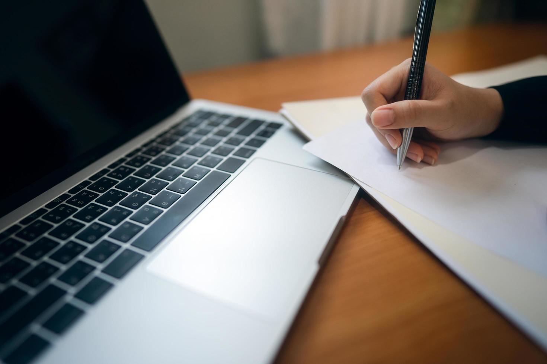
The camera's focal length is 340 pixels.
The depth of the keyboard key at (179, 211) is eight inches.
